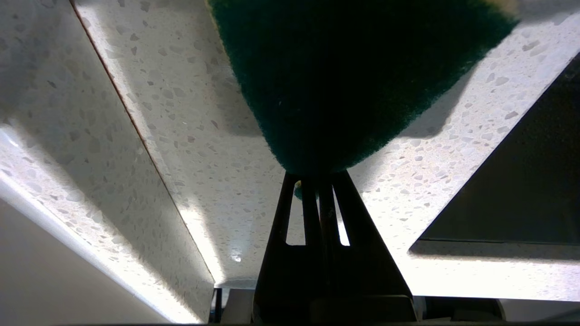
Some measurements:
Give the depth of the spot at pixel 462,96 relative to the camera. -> 105 millimetres
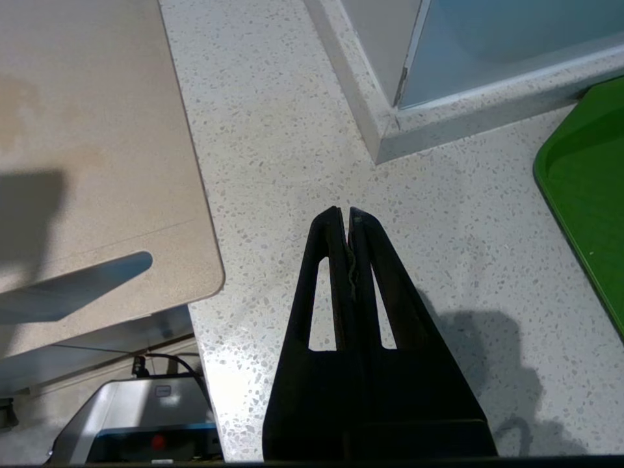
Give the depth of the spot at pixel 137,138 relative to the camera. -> 362 millimetres
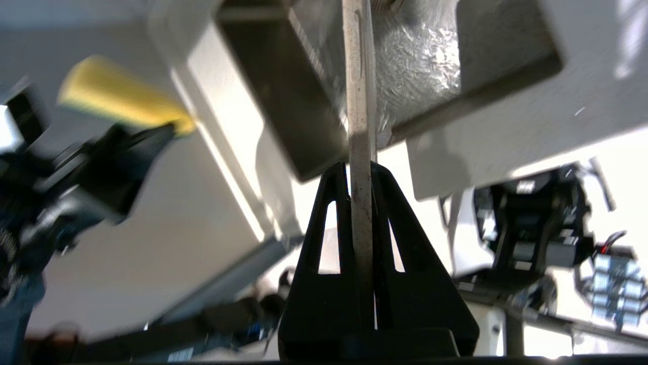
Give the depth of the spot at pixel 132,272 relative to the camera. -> 659 millimetres
